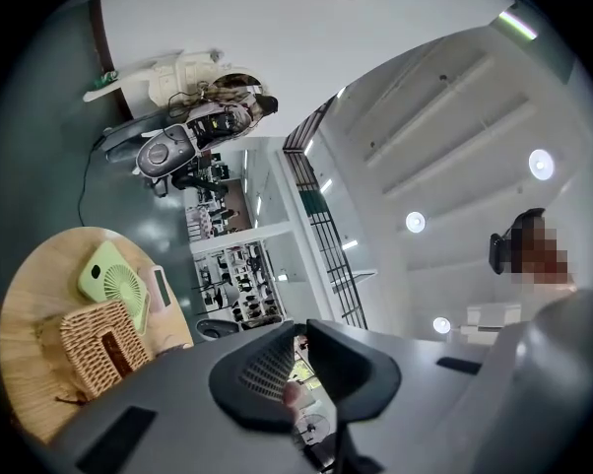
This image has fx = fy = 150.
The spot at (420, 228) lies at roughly 302.4 centimeters from the camera.
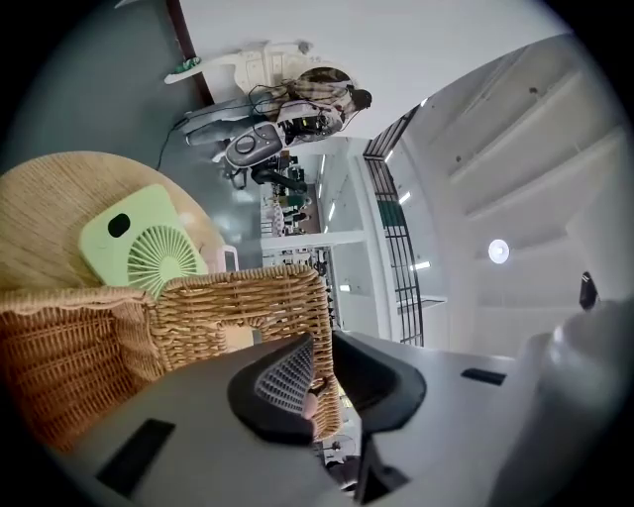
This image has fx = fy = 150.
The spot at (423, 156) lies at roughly 418.1 centimeters from the camera.
